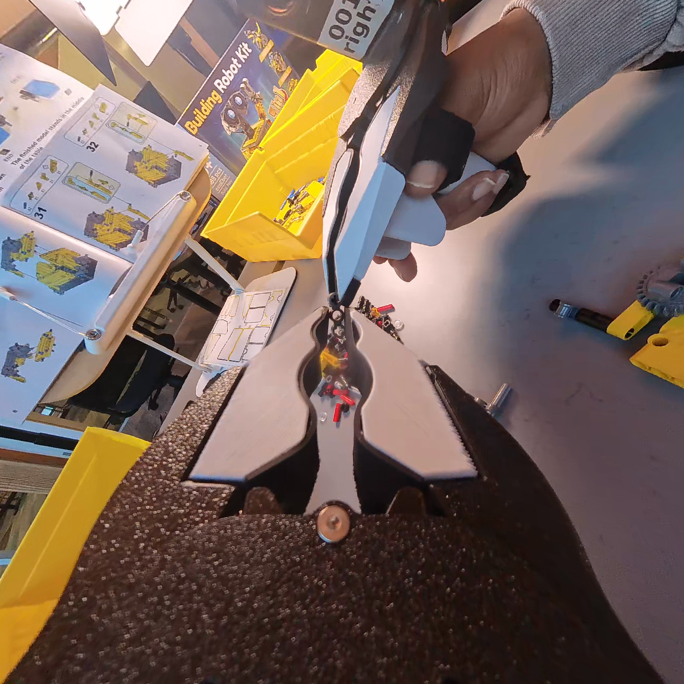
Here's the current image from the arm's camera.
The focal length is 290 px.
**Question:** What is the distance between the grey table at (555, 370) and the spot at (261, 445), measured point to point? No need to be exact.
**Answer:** ~165 millimetres.

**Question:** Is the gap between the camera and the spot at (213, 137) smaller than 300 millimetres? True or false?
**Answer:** False.

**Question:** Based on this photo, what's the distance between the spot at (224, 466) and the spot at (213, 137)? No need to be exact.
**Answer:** ~661 millimetres.

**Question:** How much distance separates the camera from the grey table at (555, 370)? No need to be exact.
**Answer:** ~160 millimetres.

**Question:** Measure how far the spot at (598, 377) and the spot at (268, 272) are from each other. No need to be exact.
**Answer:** ~472 millimetres.

